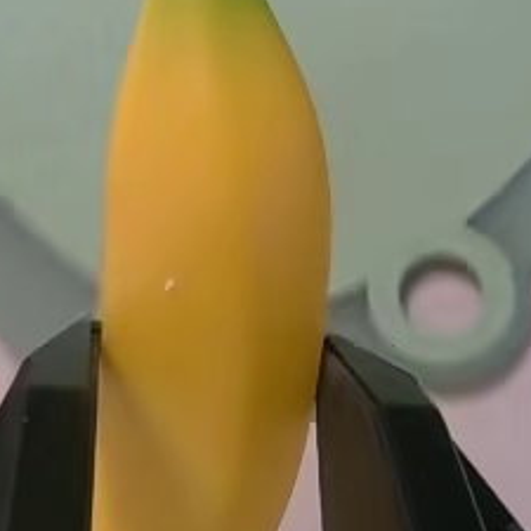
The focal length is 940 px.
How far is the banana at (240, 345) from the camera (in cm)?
12.4
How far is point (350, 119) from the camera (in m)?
0.235
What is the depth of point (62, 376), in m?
0.110
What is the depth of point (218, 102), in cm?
10.8
